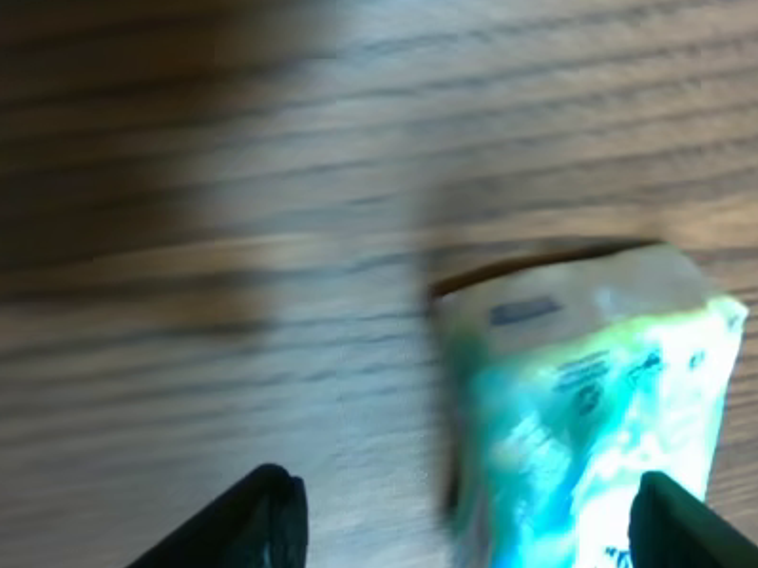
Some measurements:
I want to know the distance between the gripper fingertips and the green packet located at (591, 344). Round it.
3 centimetres

